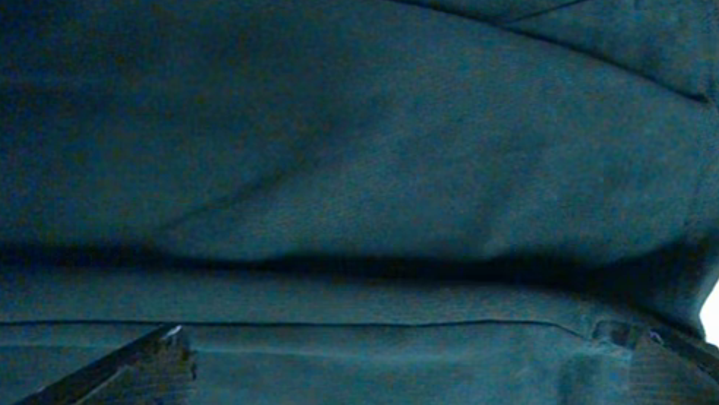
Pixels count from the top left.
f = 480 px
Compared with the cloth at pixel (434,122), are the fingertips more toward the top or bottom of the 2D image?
bottom
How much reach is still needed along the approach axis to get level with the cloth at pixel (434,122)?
12.5 cm
